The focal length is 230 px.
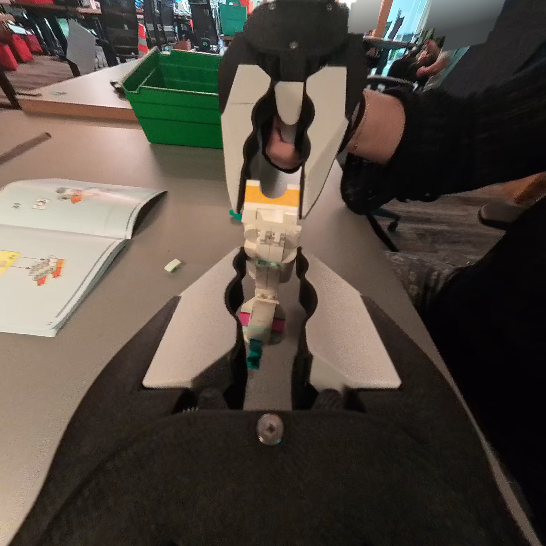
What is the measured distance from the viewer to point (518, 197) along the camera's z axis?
191.6 centimetres

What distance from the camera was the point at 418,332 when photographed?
0.224 m

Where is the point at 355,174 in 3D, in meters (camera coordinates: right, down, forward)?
(0.117, -0.140, 0.326)

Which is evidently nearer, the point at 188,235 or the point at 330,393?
the point at 330,393

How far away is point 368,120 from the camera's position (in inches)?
10.03

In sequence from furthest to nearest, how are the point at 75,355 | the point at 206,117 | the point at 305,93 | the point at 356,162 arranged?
the point at 206,117, the point at 356,162, the point at 75,355, the point at 305,93

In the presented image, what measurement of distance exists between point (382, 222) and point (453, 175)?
139.6 cm

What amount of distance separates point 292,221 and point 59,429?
0.202 meters

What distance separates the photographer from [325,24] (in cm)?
15.1

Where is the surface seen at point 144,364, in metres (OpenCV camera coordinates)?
(-0.038, 0.027, 0.068)

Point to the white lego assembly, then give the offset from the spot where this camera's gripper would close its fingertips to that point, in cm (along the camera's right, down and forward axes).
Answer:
[270,245], offset (-0.2, 0.0, -2.3)

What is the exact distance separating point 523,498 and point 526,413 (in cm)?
8.7

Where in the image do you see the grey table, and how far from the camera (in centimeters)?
(88, 165), 39.2 centimeters

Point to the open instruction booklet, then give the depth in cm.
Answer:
(59, 236), 26.1 cm

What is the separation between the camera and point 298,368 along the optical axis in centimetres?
19.1

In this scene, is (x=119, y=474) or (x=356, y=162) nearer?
(x=119, y=474)

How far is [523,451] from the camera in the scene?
0.676ft

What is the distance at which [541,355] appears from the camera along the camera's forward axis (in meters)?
0.193

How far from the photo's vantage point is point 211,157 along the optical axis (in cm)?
45.4

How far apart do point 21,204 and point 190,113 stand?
29.7cm
